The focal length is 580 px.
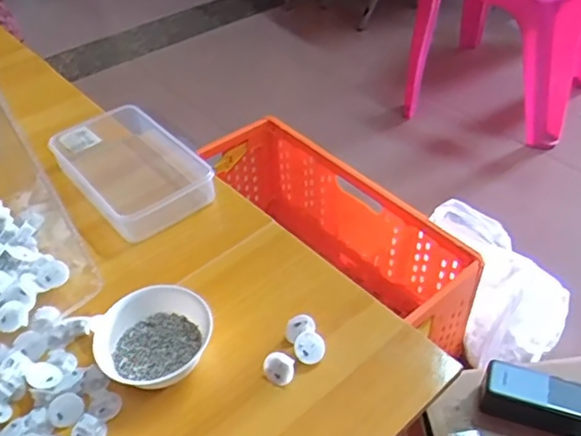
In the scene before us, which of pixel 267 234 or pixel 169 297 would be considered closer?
pixel 169 297

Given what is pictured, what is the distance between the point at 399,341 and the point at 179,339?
0.23 m

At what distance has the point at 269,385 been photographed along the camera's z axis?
58.3 centimetres

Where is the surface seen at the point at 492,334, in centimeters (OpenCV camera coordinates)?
(33.3, 19.1, 95.3)

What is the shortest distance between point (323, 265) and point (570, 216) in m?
0.82

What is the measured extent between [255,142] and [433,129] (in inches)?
19.26

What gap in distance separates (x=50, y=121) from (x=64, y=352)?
50.9 cm

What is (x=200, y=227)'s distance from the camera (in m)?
0.77

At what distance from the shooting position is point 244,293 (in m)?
0.67

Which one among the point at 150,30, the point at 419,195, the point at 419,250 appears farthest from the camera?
the point at 150,30

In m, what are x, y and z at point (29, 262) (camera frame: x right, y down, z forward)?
(-0.297, 0.051, 0.660)

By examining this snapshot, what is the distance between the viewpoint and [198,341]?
603 millimetres

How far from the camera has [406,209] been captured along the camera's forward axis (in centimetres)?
101.8

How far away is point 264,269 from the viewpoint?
69.3 centimetres

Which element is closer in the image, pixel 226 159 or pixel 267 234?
pixel 267 234

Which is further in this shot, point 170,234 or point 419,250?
point 419,250

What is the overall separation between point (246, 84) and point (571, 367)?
1450 mm

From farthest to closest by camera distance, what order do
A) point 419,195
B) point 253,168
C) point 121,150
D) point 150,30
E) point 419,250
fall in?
point 150,30, point 419,195, point 253,168, point 419,250, point 121,150

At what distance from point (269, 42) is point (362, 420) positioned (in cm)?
152.1

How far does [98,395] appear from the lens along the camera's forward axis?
56.7cm

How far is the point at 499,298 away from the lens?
1.00 m

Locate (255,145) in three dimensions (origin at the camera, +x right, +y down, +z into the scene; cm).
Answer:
(-7.6, -15.6, 125.4)

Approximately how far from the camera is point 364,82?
6.452ft
